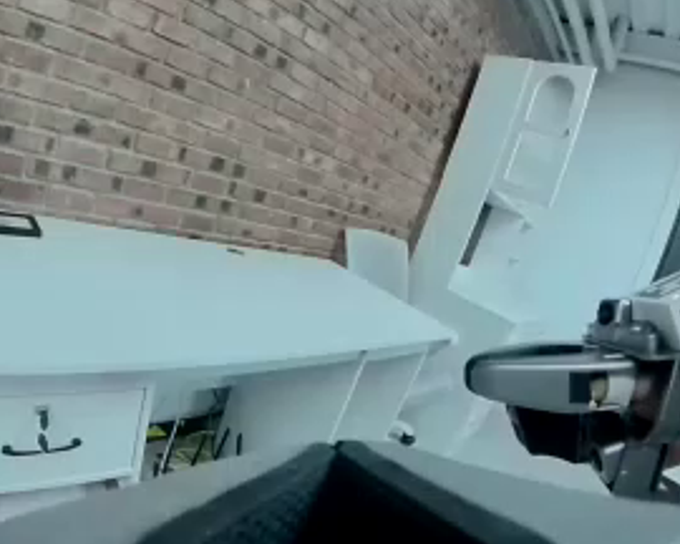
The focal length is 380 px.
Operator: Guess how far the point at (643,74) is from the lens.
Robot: 7 feet.
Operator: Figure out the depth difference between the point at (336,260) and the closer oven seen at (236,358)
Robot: I can't answer that: there isn't an oven in the photo.
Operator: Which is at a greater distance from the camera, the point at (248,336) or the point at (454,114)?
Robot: The point at (454,114) is more distant.
